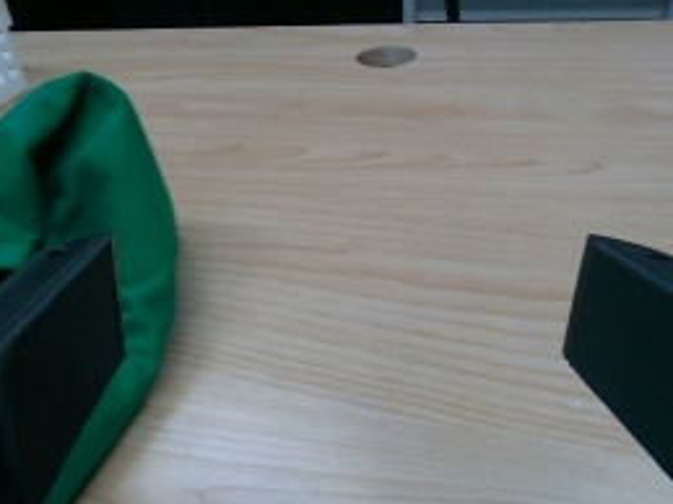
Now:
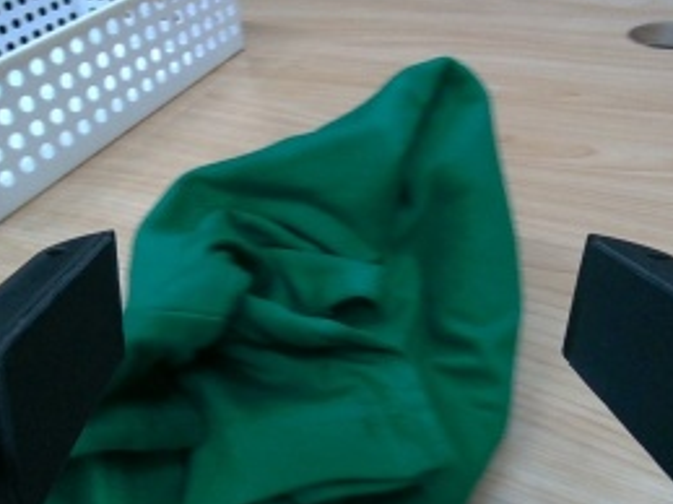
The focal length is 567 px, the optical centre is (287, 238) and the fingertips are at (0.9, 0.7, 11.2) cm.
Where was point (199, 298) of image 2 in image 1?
out of view
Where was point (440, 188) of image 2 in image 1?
[88, 178]
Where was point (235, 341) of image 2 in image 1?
out of view
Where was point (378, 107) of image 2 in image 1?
[14, 114]
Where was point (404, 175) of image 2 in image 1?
[50, 169]
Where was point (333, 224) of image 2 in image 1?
out of view
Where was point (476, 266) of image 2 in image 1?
[127, 238]
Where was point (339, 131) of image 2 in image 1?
out of view
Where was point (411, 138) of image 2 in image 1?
[45, 137]
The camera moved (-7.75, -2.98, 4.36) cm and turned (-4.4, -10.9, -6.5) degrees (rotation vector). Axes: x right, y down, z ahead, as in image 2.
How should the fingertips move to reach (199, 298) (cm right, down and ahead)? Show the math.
Same point in image 1: out of view, so can't triangulate
Estimated depth ≈ 13.4 cm
Right of the camera = (x - centre x) * depth / focal length = (199 - 287) * 13.4 / 567 = -2.1 cm
Down from the camera = (y - centre y) * depth / focal length = (298 - 238) * 13.4 / 567 = 1.4 cm
From the fingertips = (right, down, depth) - fingertips = (-2.1, 1.4, 13.4) - (0.9, 0.7, 11.2) = (-3.0, 0.7, 2.2) cm
Between the fingers? no
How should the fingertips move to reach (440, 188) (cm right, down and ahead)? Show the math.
Same point in image 1: (88, 178)
Lens distortion: small
With the camera's turn undone = (88, 178) rotated by (4.4, 10.9, 6.5) degrees = (211, 122)
Parallax in x = 211 - 440 = -229 px
Pixels from centre = 211 - 287 = -76 px
Depth = (focal length * move right - pixels from centre * move ahead) / parallax = (567 * (-7.75) - (-76) * 4.36) / (-229) = (-4394.25 - (-331.36)) / (-229) = -4062.89 / (-229) = 17.7 cm
Right of the camera = (x - centre x) * depth / focal length = (440 - 287) * 17.7 / 567 = 4.8 cm
Down from the camera = (y - centre y) * depth / focal length = (188 - 238) * 17.7 / 567 = -1.6 cm
From the fingertips = (right, down, depth) - fingertips = (4.8, -1.6, 17.7) - (0.9, 0.7, 11.2) = (3.9, -2.3, 6.5) cm
Between the fingers? no
